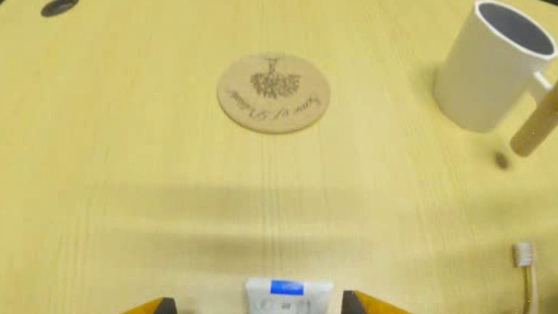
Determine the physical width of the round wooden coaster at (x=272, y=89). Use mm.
Around 93 mm.
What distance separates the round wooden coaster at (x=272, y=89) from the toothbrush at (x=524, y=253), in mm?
Around 252 mm.
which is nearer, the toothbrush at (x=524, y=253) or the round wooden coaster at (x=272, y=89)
The toothbrush.
